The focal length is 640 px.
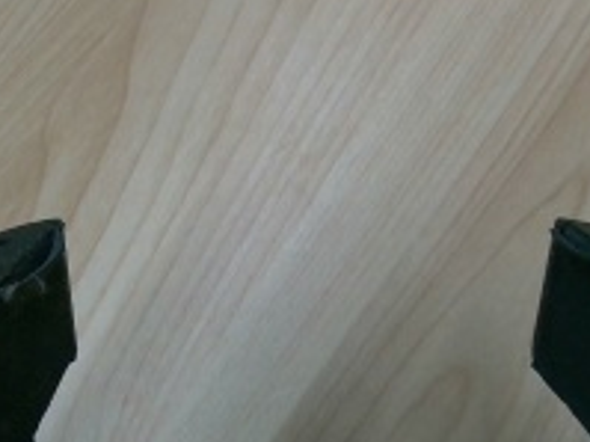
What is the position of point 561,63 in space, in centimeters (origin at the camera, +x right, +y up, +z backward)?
(6.0, 3.5, -15.2)

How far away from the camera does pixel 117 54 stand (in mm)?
187

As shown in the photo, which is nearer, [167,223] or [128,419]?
[128,419]

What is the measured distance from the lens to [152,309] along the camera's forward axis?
14.8 centimetres

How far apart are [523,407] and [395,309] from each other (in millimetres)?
31

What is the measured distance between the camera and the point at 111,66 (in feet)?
0.61

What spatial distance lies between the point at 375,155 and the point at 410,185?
0.038 feet

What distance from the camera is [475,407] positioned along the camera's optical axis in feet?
0.41

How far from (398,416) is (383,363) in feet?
0.04

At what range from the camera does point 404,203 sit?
0.15m

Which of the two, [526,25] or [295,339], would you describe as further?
[526,25]

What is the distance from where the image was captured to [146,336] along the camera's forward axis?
0.477 feet

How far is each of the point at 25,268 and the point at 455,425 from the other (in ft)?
0.28

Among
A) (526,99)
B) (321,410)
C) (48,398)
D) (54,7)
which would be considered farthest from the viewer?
(54,7)

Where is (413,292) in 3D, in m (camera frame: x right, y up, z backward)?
(0.025, -0.015, -0.137)

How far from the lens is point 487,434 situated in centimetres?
12.1

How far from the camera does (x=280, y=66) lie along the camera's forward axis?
0.17 metres

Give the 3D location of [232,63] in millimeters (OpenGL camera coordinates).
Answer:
(-17, 42, -175)

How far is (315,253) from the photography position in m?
0.15

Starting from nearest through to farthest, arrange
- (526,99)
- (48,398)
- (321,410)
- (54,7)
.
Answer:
(48,398) < (321,410) < (526,99) < (54,7)

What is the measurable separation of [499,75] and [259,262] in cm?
7.1

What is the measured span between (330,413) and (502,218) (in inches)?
2.17

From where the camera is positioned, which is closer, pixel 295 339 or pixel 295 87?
pixel 295 339
